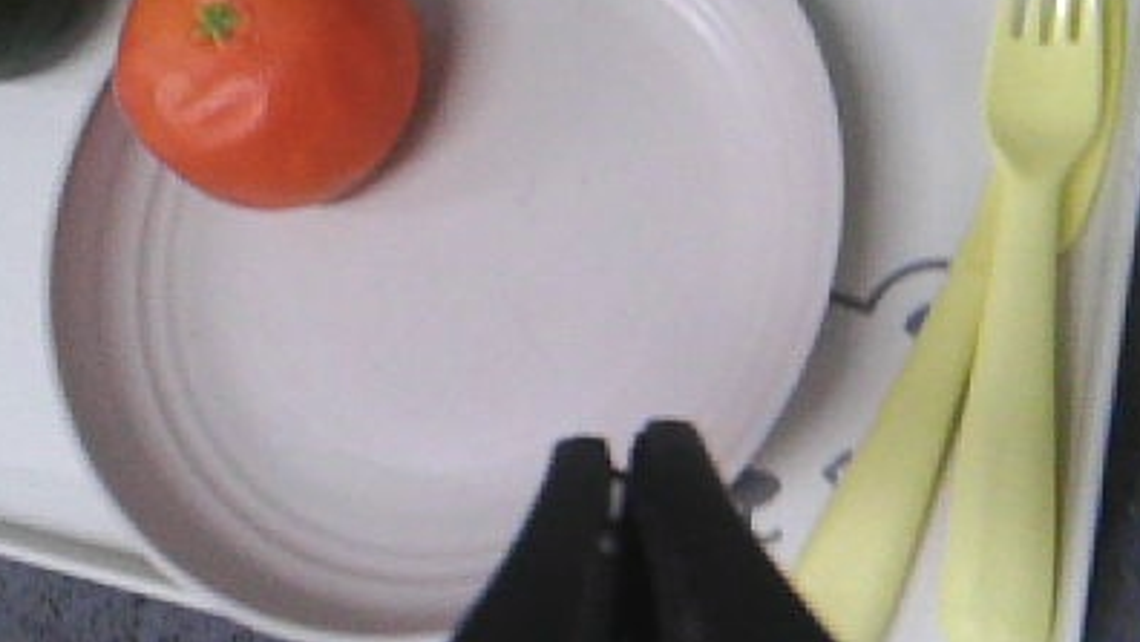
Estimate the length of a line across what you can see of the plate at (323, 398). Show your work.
Real span ≈ 19.7 cm
Opposite edges: (76, 420), (806, 23)
Span in the image = √((806 - 76)² + (420 - 23)²) = 831 px
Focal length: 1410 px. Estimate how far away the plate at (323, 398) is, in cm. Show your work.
Depth = focal length × real span / span in the image = 1410 × 19.7 / 831 = 33.4 cm
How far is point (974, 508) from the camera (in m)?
0.29
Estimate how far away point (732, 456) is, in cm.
30.1
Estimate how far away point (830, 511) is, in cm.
30.1
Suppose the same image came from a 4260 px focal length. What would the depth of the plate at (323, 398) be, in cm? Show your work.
Depth = focal length × real span / span in the image = 4260 × 19.7 / 831 = 101.0 cm
